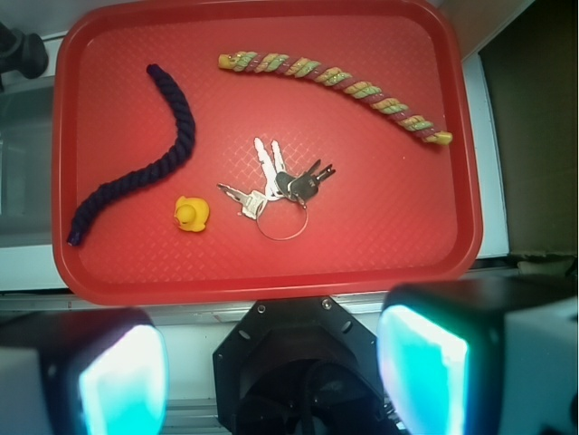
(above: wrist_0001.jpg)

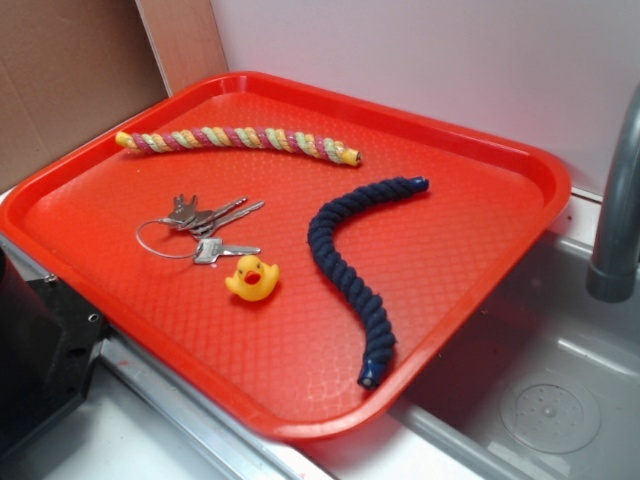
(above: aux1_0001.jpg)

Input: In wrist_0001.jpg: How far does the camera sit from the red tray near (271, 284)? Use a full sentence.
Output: The red tray near (271, 284) is at a depth of 268 millimetres.
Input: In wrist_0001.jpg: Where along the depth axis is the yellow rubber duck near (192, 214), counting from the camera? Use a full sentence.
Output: The distance from the camera to the yellow rubber duck near (192, 214) comes out to 259 millimetres.
